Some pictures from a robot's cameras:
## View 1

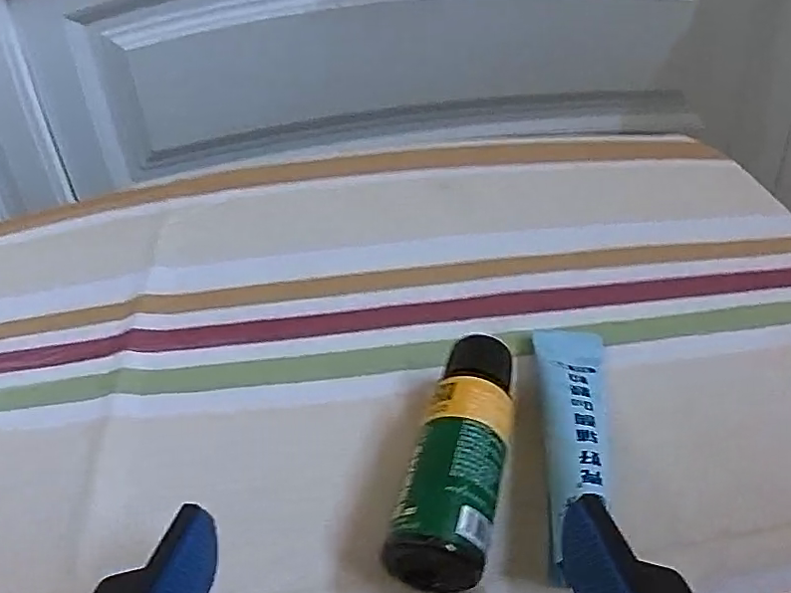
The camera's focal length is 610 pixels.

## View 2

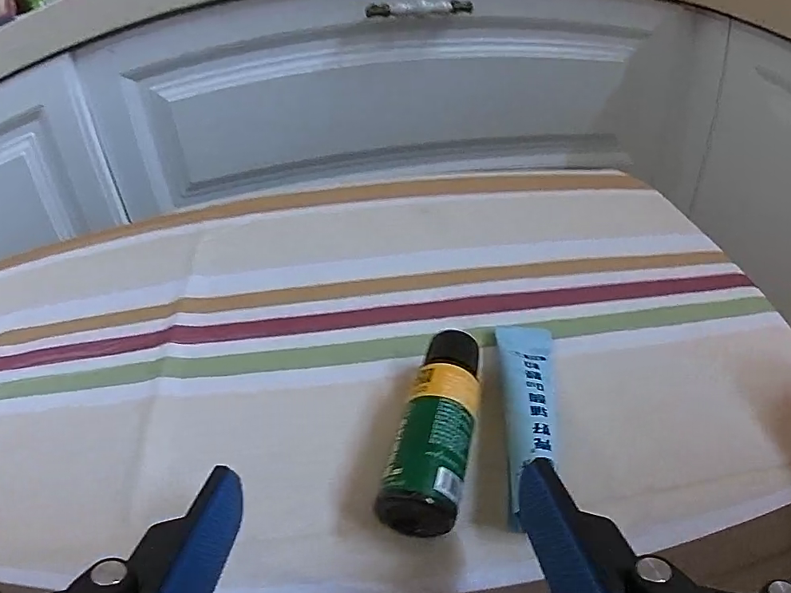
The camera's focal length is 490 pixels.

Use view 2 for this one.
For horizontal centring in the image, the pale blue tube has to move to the left.
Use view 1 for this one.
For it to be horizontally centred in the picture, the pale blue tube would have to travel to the left.
